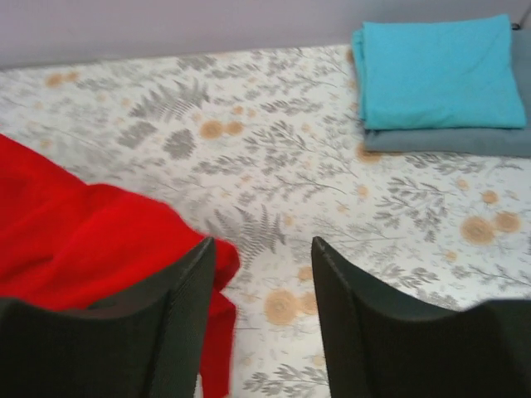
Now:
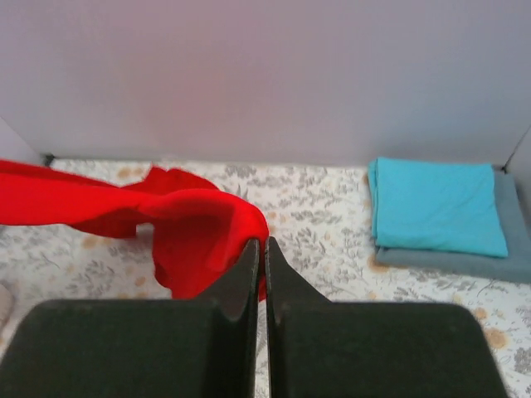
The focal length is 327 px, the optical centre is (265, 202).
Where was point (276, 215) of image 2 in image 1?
[243, 110]
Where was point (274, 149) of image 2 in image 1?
[234, 29]
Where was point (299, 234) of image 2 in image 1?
[271, 128]
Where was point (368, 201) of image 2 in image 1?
[354, 82]
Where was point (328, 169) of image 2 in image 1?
[302, 49]
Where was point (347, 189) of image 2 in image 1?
[327, 70]
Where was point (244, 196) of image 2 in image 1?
[203, 92]
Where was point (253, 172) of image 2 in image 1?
[212, 62]
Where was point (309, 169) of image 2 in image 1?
[280, 52]
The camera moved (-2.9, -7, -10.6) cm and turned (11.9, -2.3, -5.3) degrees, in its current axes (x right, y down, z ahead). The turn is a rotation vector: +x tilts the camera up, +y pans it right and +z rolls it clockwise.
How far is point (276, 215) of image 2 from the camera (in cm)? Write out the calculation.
Same point in image 1: (243, 110)
Lens distortion: small
Without the rotation = (243, 110) rotated by (-11.9, 2.3, 5.3) degrees = (262, 179)
Disparity in y = 179 − 215 = -36 px
Pixels from centre = 179 − 202 = -23 px
Depth = (focal length × move down − pixels from centre × move ahead) ÷ disparity = (327 × (-7) − (-23) × (-10.6)) ÷ (-36) = (-2289 − 243.8) ÷ (-36) = -2532.8 ÷ (-36) = 70.4 cm
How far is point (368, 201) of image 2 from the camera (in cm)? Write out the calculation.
Same point in image 1: (354, 82)
Lens distortion: small
Without the rotation = (354, 82) rotated by (-11.9, 2.3, 5.3) degrees = (371, 162)
Disparity in y = 162 − 201 = -39 px
Pixels from centre = 162 − 202 = -40 px
Depth = (focal length × move down − pixels from centre × move ahead) ÷ disparity = (327 × (-7) − (-40) × (-10.6)) ÷ (-39) = (-2289 − 424) ÷ (-39) = -2713 ÷ (-39) = 69.6 cm
